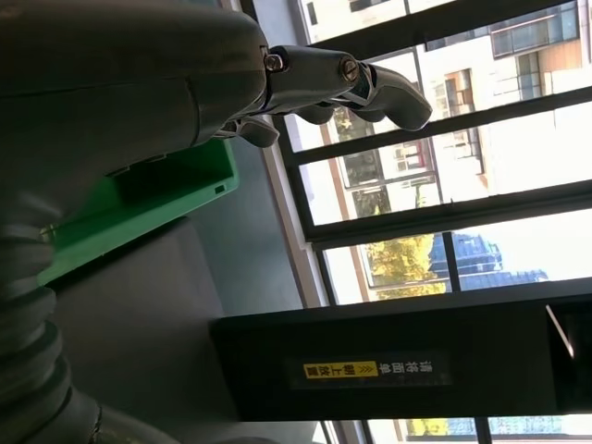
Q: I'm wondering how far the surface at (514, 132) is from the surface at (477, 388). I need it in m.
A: 2.722 m
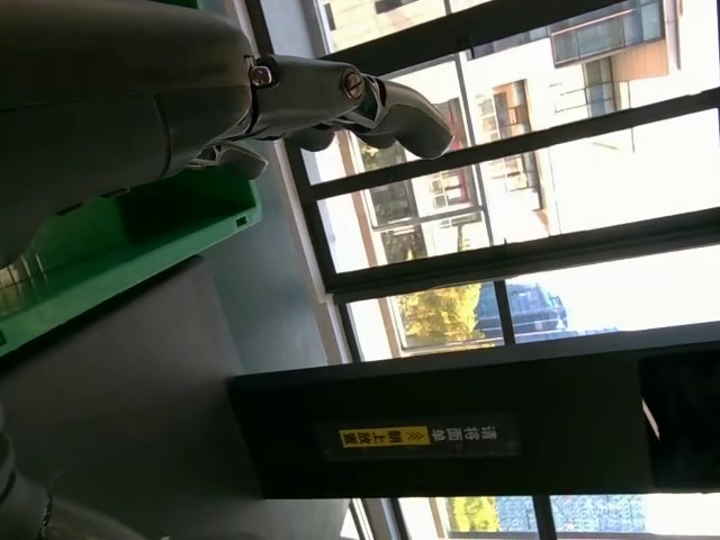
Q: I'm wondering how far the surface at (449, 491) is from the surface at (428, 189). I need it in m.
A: 2.687 m
